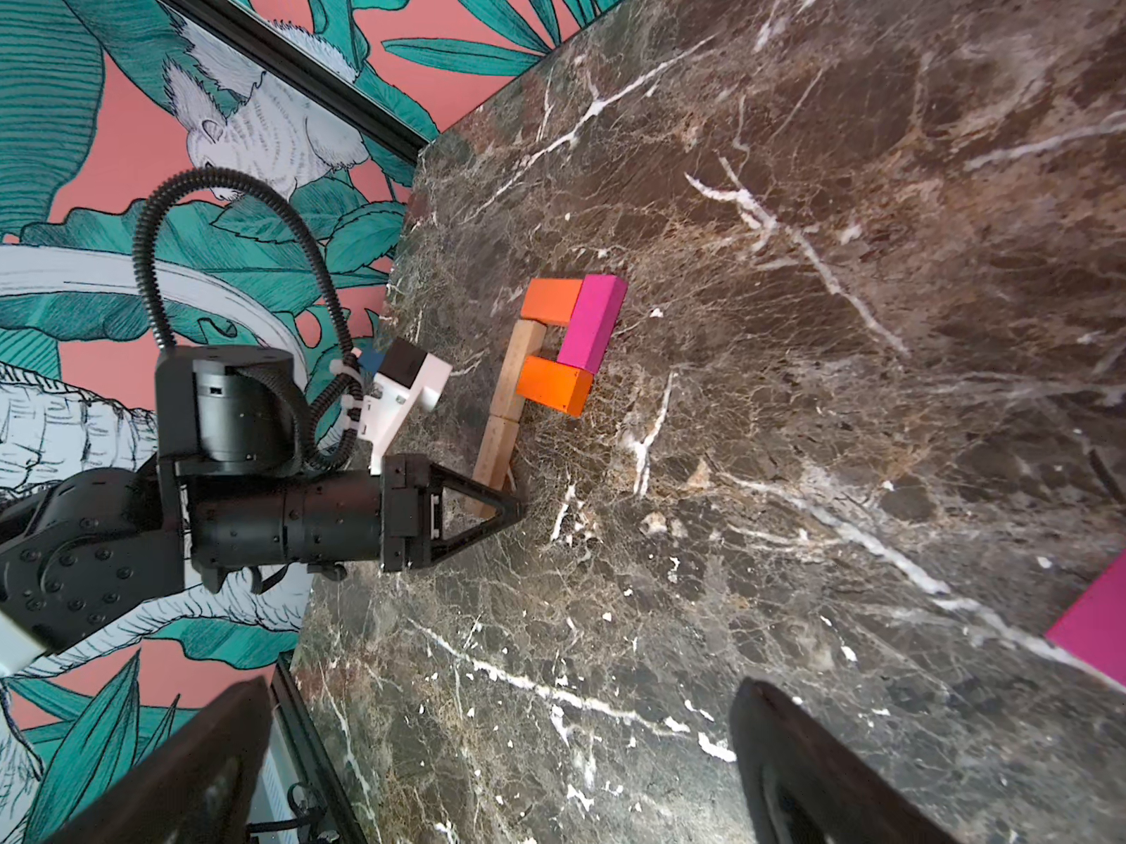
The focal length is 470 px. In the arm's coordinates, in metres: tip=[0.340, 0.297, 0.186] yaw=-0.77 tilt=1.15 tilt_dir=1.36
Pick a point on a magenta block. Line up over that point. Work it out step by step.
Magenta block: at (590, 322)
Where the gripper would land: (816, 685)
Gap right in the picture ≈ -0.080 m
Gap up in the picture ≈ 0.203 m
Picture right, in the arm's axes = (cos(yaw), sin(yaw)) = (cos(-0.77), sin(-0.77)) = (0.718, -0.696)
Picture up, in the arm's axes = (-sin(yaw), cos(yaw)) = (0.696, 0.718)
Move = gap right × picture right + gap up × picture up = -0.080 × (0.718, -0.696) + 0.203 × (0.696, 0.718) = (0.084, 0.201) m
Goal = tip + move = (0.340, 0.297) + (0.084, 0.201) = (0.424, 0.498) m
Distance to move = √(0.084² + 0.201²) = 0.218 m
Lined up to begin with (within 0.02 m)? 0.218 ≥ 0.02, so no
